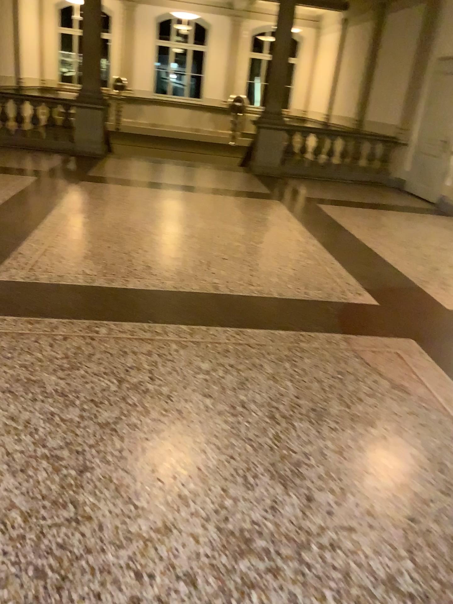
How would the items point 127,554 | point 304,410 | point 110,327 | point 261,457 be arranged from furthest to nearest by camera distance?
point 110,327
point 304,410
point 261,457
point 127,554

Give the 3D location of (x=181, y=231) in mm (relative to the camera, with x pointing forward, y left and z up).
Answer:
(4887, 429, 626)

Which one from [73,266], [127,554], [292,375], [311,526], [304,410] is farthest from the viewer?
[73,266]

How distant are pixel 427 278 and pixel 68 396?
3388mm

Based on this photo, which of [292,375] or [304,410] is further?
[292,375]

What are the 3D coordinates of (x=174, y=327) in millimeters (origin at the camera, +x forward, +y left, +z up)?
(3008, 306, -195)

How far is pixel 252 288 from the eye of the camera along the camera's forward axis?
3.67 metres

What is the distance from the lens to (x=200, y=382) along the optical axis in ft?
8.05

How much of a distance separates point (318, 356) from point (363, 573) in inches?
55.3

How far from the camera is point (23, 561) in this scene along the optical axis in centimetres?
146

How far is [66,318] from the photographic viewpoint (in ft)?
9.77

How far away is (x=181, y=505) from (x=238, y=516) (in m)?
0.20

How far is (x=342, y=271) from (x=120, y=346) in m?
2.36

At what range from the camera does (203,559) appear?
1528mm

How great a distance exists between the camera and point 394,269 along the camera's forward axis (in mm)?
4559

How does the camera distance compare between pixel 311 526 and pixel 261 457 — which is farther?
pixel 261 457

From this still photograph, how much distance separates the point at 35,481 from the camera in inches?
68.5

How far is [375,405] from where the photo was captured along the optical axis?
244 cm

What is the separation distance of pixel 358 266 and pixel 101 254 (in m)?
2.28

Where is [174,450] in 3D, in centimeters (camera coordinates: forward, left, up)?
(196, 20, -61)

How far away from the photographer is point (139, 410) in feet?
7.15

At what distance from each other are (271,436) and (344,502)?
415 millimetres

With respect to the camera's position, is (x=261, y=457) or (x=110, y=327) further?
(x=110, y=327)
